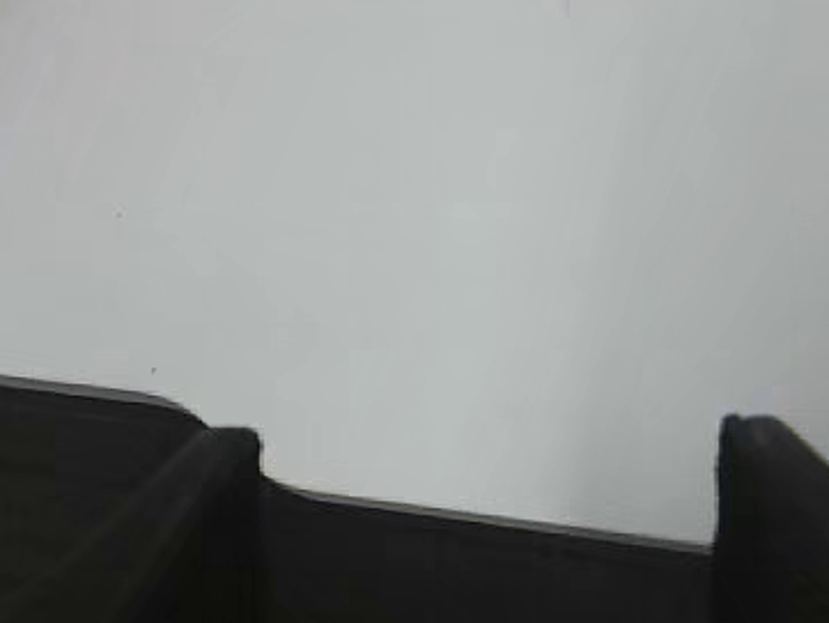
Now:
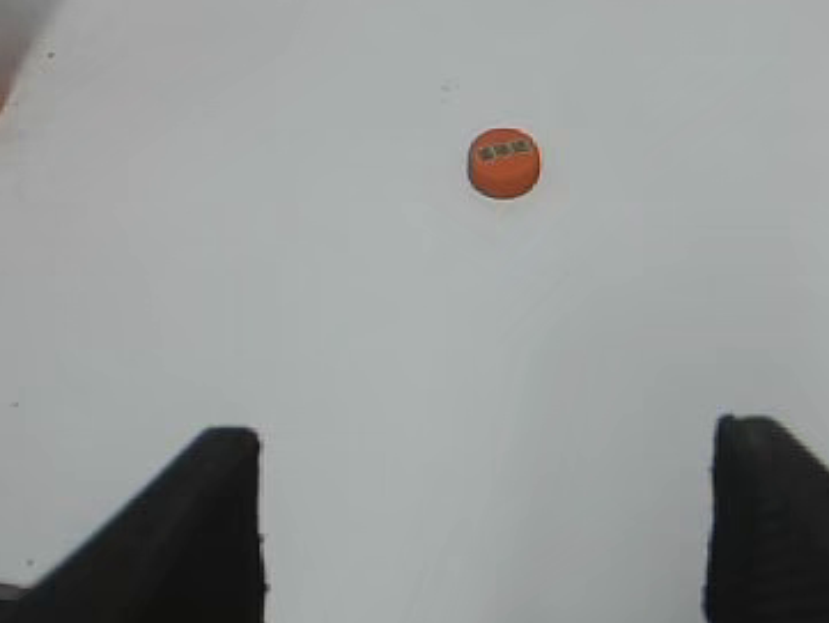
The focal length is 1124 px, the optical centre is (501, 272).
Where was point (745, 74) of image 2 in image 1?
out of view
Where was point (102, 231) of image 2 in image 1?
[176, 26]
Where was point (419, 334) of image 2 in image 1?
[507, 122]
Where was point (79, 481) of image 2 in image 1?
[182, 287]
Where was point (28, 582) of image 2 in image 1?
[146, 386]
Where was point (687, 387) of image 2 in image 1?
[794, 165]
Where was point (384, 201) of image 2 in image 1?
out of view
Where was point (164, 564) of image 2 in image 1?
on the gripper
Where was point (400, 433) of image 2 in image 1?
[493, 228]
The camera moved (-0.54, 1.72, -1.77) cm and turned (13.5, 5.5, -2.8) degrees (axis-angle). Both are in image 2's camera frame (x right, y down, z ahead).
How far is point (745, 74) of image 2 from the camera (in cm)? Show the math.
In image 1: out of view, so can't triangulate
Depth ≈ 48.7 cm
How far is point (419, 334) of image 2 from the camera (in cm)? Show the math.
In image 1: (507, 122)
Lens distortion: small
Without the rotation = (507, 122) rotated by (-13.5, -5.5, 2.8) degrees = (399, 386)
Disparity in y = 386 - 334 = 52 px
Pixels from centre = 386 - 272 = 114 px
Depth = (focal length × move down - pixels from centre × move ahead) / disparity = (1124 × 1.72 - 114 × (-1.77)) / 52 = (1933.28 - (-201.78)) / 52 = 2135.06 / 52 = 41.1 cm
